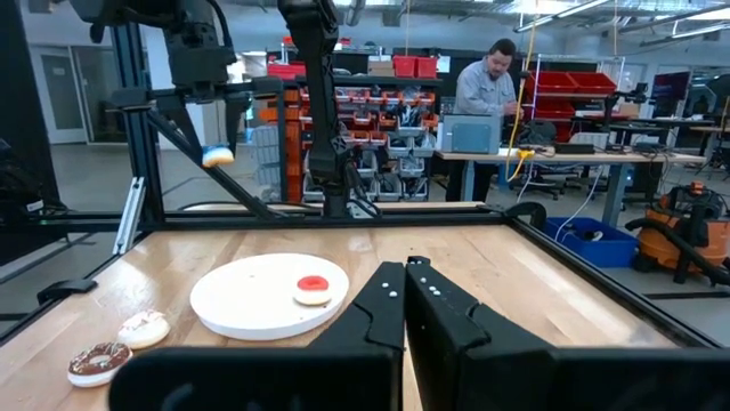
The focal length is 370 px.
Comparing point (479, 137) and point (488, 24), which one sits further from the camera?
point (488, 24)

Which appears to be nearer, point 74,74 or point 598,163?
point 598,163

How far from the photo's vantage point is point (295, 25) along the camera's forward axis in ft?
1.995

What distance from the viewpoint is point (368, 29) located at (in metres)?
4.598

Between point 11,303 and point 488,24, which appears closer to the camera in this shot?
point 11,303

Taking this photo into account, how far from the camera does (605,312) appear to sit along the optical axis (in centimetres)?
45.3

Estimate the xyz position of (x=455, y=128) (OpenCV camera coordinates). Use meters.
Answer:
(0.506, -0.450, 2.108)

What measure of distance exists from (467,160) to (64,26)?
4.937 meters

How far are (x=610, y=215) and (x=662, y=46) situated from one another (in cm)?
339.4

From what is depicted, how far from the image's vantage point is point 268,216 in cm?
73.7

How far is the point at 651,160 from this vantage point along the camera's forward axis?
2.372 metres

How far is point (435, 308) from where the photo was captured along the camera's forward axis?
73mm

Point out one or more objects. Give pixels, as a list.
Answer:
- person (485,80)

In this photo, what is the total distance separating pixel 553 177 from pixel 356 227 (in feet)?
11.720

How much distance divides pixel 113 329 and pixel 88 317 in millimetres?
48

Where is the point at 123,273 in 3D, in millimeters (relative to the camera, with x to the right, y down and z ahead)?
(-360, 98, 541)

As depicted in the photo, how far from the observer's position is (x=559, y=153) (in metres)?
2.354

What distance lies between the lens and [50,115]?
4.392 m
